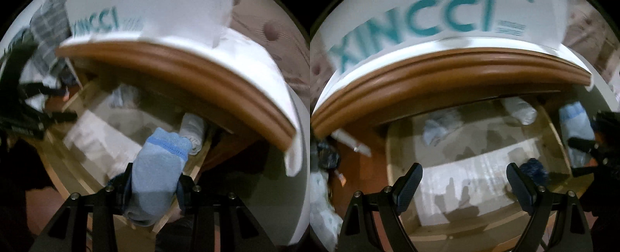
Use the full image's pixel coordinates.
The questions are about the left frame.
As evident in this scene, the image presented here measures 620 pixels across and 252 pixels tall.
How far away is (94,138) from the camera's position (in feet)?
0.864

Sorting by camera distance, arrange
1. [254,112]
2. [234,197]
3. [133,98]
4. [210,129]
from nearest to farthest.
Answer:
[234,197], [254,112], [210,129], [133,98]

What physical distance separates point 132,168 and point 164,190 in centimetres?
3.4

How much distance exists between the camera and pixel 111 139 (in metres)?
0.261

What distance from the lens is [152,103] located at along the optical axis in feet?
1.022

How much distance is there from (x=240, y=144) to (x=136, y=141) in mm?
202

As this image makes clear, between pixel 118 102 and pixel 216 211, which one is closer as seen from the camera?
pixel 216 211

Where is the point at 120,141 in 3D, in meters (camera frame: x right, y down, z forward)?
(-0.073, 0.016, 0.259)

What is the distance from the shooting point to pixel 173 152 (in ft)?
0.342

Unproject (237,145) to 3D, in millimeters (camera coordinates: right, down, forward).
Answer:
(121, 17, 140)

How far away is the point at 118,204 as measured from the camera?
6.7 cm

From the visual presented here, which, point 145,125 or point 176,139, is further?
point 145,125

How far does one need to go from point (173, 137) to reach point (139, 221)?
8.8cm

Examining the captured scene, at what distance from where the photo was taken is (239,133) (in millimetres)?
124

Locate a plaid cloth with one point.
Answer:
[48, 33]

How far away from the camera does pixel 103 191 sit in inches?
2.89

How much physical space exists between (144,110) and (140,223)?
0.253 m

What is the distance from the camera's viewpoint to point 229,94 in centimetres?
9.5
